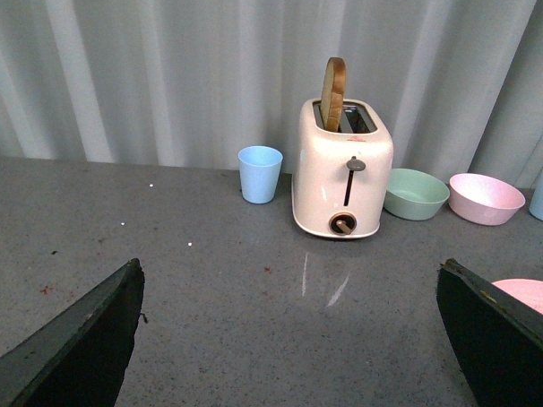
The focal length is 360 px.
Advance the TCP 22 centimetres along its approach direction: would it remain short of the toaster? -> Yes.
The toaster - right of the hand or not? -> Yes.
